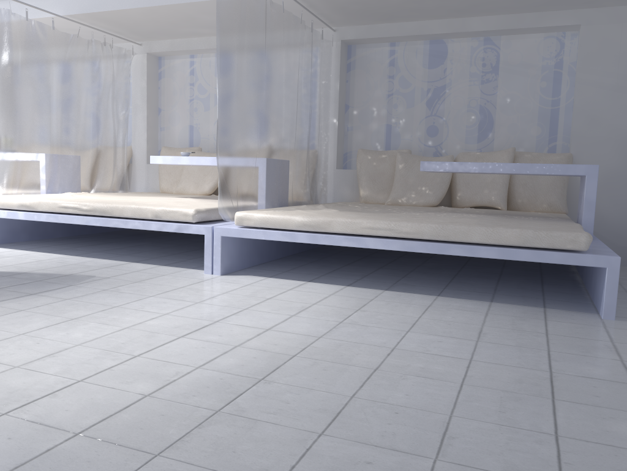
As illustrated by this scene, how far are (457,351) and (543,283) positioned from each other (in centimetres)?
171

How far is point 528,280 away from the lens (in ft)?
11.6

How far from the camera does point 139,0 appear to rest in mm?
4607

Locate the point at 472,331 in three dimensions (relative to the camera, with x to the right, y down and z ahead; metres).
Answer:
(0.67, 0.40, 2.28)

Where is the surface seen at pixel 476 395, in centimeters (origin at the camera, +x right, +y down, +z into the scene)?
(48, 47, 160)

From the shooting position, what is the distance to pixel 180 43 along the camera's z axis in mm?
5649

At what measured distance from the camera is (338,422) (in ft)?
4.56

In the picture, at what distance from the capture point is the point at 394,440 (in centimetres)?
131

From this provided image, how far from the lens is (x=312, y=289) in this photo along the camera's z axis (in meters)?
3.03

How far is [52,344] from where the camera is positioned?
1.93 m

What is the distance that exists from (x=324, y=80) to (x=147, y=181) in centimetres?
233

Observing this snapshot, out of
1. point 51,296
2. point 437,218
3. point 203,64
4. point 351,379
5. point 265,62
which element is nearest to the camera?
point 351,379

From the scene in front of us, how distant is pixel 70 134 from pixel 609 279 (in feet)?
15.0

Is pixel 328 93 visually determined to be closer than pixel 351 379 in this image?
No

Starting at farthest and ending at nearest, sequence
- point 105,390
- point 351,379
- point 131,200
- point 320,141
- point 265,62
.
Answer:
point 320,141
point 131,200
point 265,62
point 351,379
point 105,390

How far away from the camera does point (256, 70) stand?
3726 mm

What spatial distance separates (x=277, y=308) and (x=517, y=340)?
3.48 ft

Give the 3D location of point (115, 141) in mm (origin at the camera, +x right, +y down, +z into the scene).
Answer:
(-2022, -959, 5542)

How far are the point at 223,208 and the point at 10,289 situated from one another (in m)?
1.23

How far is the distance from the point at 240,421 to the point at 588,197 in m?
2.73

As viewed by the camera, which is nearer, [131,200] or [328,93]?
[131,200]

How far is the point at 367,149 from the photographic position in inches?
197

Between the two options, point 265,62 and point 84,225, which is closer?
point 265,62
